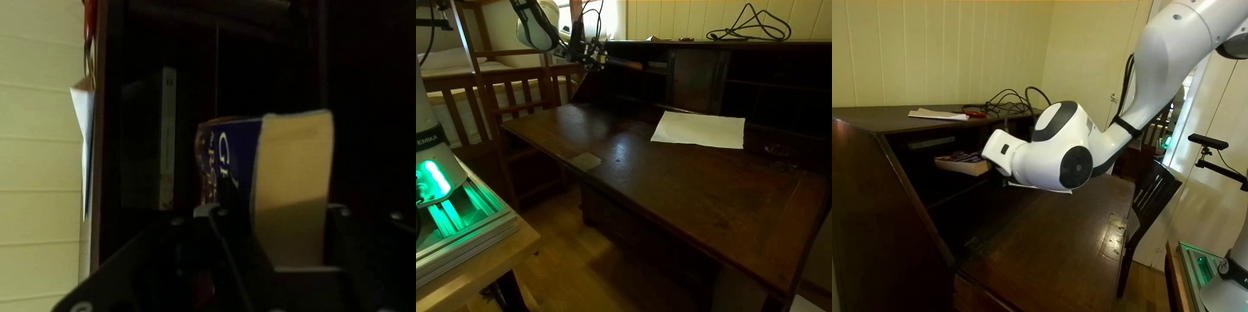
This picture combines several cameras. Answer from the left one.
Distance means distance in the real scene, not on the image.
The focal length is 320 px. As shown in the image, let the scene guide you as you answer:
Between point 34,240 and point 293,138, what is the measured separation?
49.4 cm

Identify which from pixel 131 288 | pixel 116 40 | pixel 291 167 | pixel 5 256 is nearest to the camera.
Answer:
pixel 131 288

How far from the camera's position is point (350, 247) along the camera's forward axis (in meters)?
0.099

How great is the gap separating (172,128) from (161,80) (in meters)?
0.070

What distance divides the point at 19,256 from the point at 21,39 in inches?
13.42

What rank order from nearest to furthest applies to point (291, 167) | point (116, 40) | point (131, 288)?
point (131, 288), point (291, 167), point (116, 40)

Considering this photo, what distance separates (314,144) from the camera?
0.394ft

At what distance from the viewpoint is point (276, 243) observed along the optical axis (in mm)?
127

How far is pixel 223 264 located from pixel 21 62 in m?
0.532

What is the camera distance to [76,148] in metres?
0.523

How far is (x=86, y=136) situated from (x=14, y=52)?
30.8 cm

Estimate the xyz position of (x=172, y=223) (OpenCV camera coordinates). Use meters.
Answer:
(-0.013, 0.025, 0.118)

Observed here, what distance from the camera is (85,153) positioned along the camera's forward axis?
1.036 ft

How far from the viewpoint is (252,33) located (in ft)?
1.240

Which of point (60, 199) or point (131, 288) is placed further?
point (60, 199)

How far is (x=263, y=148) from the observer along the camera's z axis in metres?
0.122

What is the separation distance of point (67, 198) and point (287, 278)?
489 millimetres

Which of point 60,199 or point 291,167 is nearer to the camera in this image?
point 291,167

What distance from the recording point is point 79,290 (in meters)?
0.086

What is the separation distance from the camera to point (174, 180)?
17.28 inches

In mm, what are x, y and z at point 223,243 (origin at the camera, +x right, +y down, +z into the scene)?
(5, 28, 101)

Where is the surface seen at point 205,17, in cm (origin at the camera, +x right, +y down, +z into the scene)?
(-0.3, -15.2, 34.7)

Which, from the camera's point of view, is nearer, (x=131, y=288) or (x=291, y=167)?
(x=131, y=288)
